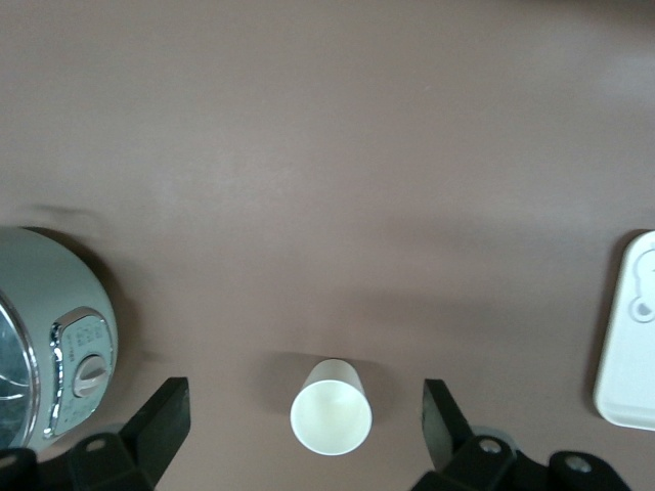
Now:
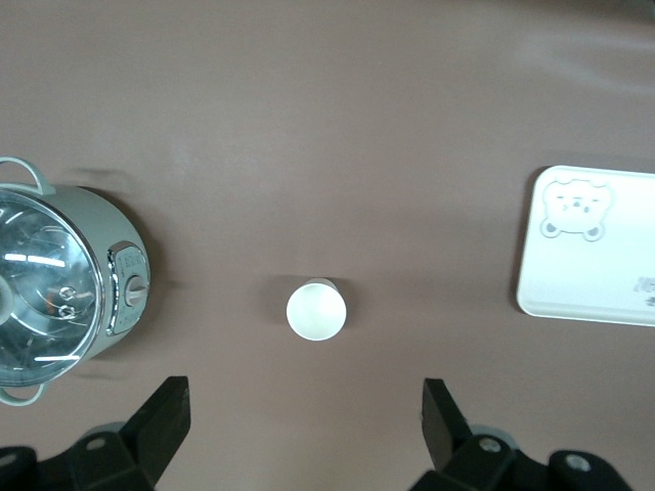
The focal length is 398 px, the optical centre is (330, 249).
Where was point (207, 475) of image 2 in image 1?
out of view
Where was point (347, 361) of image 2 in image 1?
[366, 467]
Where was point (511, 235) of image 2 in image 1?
[589, 316]
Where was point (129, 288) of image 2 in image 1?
[80, 375]
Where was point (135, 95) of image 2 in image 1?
[113, 117]
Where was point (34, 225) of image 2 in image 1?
out of view
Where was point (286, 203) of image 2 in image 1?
[297, 261]
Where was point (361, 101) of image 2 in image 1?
[401, 136]
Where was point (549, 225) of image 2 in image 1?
[641, 306]
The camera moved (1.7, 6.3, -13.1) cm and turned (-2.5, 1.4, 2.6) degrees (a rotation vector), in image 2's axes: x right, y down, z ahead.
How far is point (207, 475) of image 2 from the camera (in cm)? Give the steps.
Match in image 1: out of view, so can't triangulate
Depth: about 64.1 cm
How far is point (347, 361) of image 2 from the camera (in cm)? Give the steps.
Match in image 1: (366, 467)
Lens distortion: small
Corrected for the turn = (366, 467) rotated by (2.5, -1.4, -2.6) degrees = (365, 443)
Shift in y = 443 - 361 = 82 px
Pixels from centre = 443 - 249 = 194 px
Depth = (focal length * move down - pixels from centre * move ahead) / shift = (398 * 6.3 - 194 * (-13.1)) / 82 = (2507.4 - (-2541.4)) / 82 = 5048.8 / 82 = 61.6 cm
